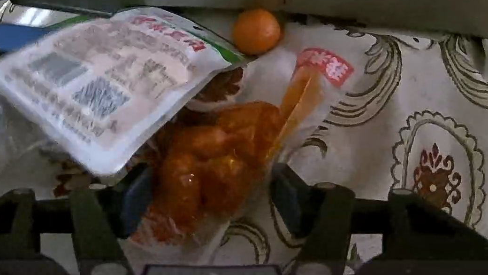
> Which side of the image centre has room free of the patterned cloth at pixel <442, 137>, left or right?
left
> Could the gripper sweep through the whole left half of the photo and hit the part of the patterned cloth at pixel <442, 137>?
no
